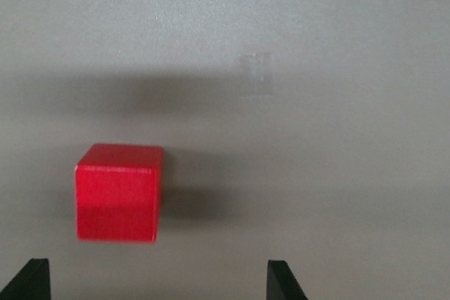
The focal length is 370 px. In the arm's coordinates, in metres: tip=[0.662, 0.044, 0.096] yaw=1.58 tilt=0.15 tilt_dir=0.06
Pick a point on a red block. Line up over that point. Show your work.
Red block: at (117, 176)
Where the gripper would land: (167, 179)
Gap right in the image: about -0.028 m
Gap up in the image: about 0.021 m
Image right, in the arm's axes = (cos(yaw), sin(yaw)) = (cos(1.58), sin(1.58)) = (-0.009, 1.000)
Image up, in the arm's axes = (-sin(yaw), cos(yaw)) = (-1.000, -0.009)
Move = gap right * image right + gap up * image up = -0.028 * (-0.009, 1.000) + 0.021 * (-1.000, -0.009) = (-0.021, -0.028) m
Target = tip + move = (0.662, 0.044) + (-0.021, -0.028) = (0.641, 0.016) m
Distance to move = sqrt((-0.021)^2 + (-0.028)^2) = 0.035 m
Lined up already (within 0.02 m)? 0.035 >= 0.02, so no
